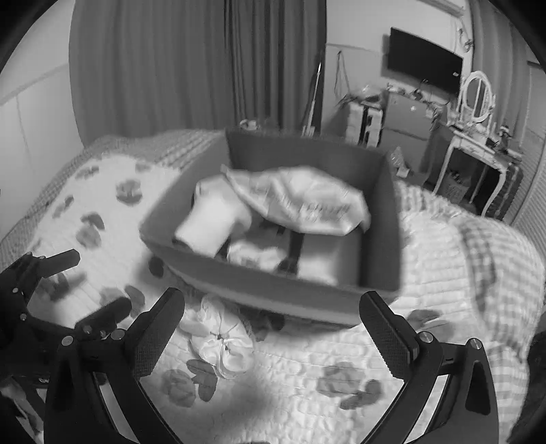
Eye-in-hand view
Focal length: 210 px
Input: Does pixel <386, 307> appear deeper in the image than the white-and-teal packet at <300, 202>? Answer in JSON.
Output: {"estimate": false}
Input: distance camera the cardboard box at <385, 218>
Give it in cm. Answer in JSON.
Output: {"estimate_cm": 19.4}
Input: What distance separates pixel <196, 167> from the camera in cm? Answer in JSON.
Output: {"estimate_cm": 22.3}
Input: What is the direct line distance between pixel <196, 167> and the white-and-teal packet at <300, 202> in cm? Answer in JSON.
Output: {"estimate_cm": 12.4}
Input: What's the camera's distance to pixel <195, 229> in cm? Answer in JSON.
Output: {"estimate_cm": 18.1}
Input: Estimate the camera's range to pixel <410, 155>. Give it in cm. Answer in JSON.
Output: {"estimate_cm": 136.9}
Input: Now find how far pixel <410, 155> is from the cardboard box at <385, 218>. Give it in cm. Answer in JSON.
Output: {"estimate_cm": 165.9}
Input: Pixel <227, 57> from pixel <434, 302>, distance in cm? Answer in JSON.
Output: {"estimate_cm": 228.3}
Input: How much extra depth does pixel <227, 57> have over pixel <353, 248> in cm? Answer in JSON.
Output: {"estimate_cm": 126.9}
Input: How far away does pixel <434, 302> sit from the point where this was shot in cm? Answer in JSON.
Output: {"estimate_cm": 18.1}
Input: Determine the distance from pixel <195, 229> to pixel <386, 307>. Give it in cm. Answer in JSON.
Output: {"estimate_cm": 16.1}
